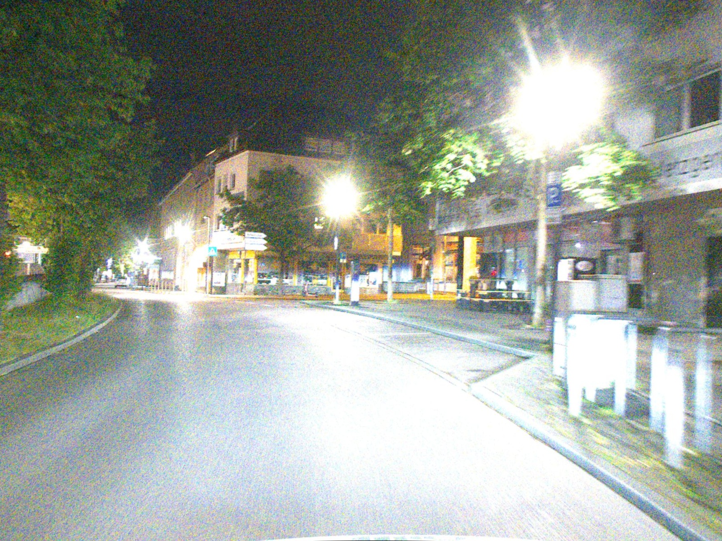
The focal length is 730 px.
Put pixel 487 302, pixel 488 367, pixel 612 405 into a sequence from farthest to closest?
pixel 487 302
pixel 488 367
pixel 612 405

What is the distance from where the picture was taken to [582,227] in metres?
23.9

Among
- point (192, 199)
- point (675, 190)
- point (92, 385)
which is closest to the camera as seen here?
point (92, 385)

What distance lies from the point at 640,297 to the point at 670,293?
1.16 m

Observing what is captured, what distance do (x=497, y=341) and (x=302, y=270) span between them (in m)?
40.1

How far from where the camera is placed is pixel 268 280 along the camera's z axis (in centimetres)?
5274

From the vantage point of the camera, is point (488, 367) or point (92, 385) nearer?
point (92, 385)

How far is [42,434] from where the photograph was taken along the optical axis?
22.3 ft

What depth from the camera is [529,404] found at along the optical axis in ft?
26.5

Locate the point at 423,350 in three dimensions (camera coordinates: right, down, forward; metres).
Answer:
(1.21, 1.49, 14.21)

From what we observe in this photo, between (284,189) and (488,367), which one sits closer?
(488,367)

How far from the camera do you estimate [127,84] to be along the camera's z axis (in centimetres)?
1443

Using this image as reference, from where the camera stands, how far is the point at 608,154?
49.4 ft

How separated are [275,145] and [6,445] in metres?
47.1

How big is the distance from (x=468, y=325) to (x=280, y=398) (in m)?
11.3

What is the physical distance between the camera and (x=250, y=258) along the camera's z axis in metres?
53.1

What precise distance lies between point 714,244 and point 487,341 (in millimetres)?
6821

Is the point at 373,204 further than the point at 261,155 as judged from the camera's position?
No

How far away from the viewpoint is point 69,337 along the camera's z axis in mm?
15240

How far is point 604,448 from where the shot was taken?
599cm

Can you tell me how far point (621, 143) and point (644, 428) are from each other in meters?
10.9

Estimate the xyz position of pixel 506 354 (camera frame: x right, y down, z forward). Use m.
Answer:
(2.67, 1.48, 13.37)

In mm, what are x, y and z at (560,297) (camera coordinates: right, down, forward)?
(2709, 345, 9878)
